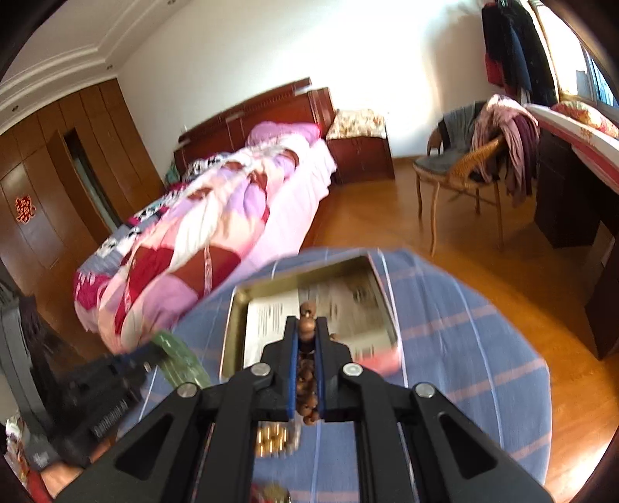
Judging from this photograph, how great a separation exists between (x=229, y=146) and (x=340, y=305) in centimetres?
245.3

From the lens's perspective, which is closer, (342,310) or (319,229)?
(342,310)

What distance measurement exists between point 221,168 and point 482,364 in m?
1.732

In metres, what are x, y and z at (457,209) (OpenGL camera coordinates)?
(1.026, 0.358, -1.301)

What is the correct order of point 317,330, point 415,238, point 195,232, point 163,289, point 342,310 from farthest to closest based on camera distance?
1. point 415,238
2. point 195,232
3. point 163,289
4. point 342,310
5. point 317,330

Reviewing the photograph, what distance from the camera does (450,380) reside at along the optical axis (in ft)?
0.605

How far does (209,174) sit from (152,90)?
2.256 meters

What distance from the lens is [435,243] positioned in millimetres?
1080

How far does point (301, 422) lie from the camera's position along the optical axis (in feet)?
0.691

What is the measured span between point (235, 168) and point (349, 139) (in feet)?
3.160

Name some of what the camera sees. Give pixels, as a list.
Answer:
- bangle (182, 356)

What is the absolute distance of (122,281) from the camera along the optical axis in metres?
0.817

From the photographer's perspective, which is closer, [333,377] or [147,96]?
[333,377]

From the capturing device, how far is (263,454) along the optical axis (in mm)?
184

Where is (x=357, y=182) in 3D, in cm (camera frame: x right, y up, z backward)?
(49.8, 73.5, -200.3)

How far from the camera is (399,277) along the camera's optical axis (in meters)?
0.309

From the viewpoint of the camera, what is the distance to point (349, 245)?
1428 millimetres

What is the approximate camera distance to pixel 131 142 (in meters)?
2.455
